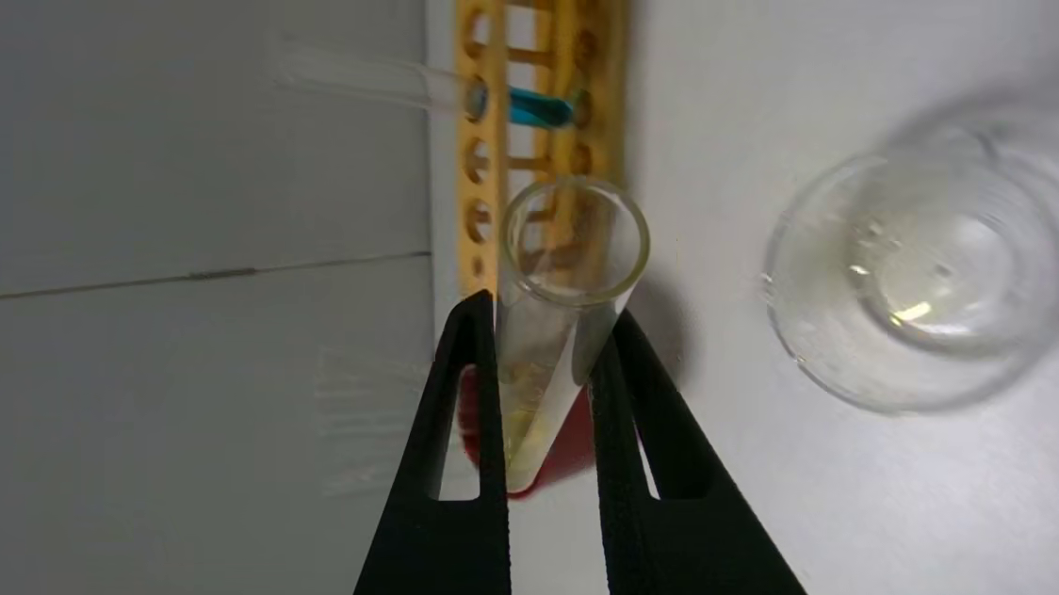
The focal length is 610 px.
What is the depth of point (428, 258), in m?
0.530
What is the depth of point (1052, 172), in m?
0.192
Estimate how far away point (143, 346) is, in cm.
41.9
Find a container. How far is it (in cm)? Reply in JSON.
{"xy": [789, 311], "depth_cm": 27.1}
